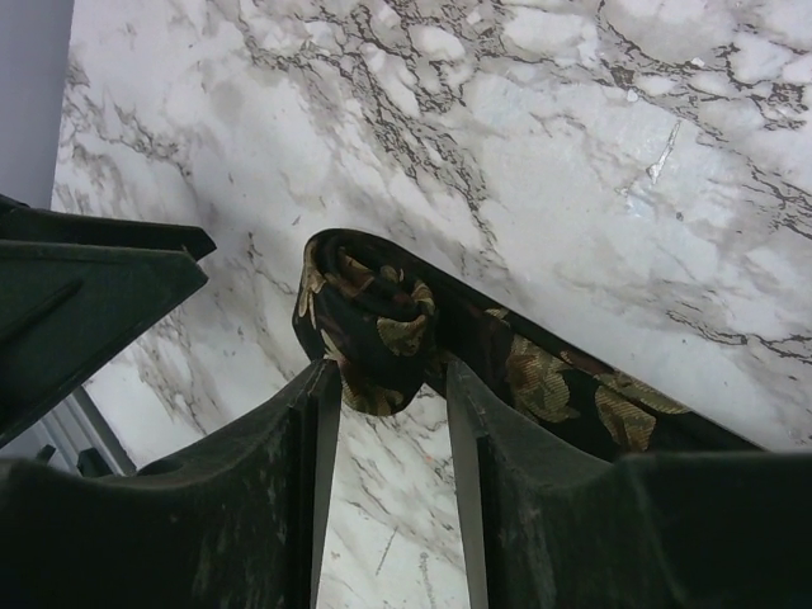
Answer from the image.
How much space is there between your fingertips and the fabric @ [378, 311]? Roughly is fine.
2 cm
